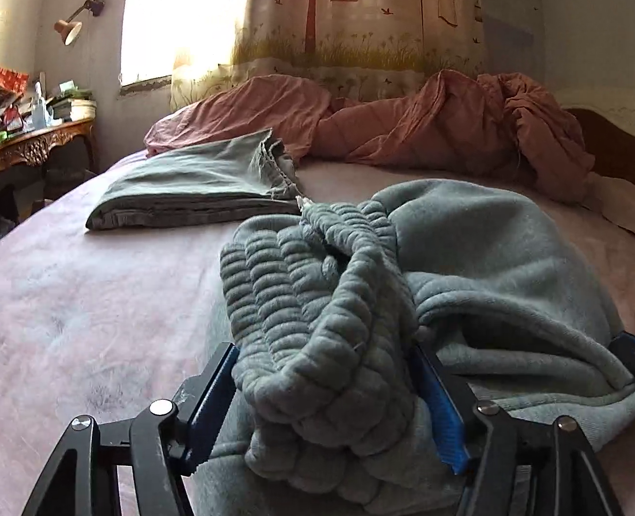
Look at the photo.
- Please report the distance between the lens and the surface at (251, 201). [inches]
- 15.4 in or so.
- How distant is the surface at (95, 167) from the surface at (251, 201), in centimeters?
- It's about 131.2 cm.
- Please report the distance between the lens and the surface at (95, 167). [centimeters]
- Roughly 113.1 cm.
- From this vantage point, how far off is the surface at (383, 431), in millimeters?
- Estimated at 75 mm.
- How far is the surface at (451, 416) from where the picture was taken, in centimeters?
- I'd estimate 6.8 cm.
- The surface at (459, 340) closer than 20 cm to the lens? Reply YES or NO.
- YES.
